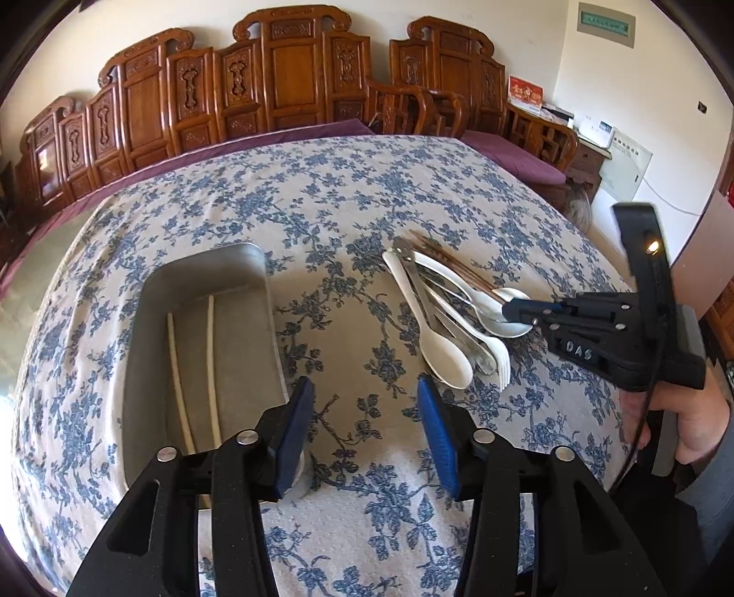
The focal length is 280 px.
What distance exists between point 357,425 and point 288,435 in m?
0.12

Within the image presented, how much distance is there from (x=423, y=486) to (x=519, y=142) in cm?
164.5

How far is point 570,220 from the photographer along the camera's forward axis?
1.32 metres

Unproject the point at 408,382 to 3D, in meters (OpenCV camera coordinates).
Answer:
(0.034, 0.056, 0.219)

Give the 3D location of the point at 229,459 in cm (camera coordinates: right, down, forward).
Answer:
(-3.8, 4.0, 6.3)

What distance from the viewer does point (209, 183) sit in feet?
1.42

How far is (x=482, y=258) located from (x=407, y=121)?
2.382 feet

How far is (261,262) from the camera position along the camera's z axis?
240 millimetres

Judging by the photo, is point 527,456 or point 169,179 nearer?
point 527,456

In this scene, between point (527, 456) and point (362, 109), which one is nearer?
point (527, 456)

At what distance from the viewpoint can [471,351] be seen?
0.775 ft

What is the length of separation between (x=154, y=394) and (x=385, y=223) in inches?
12.65

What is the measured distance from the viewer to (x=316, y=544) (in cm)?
13.6

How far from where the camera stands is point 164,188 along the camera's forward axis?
1.417 feet

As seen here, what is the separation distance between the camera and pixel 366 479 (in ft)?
0.56

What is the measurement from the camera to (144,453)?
0.424 feet

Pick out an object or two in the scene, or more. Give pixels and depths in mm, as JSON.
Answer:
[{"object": "fork", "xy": [501, 363], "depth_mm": 218}, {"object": "tray", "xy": [137, 348], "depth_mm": 167}]

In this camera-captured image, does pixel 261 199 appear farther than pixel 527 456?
Yes
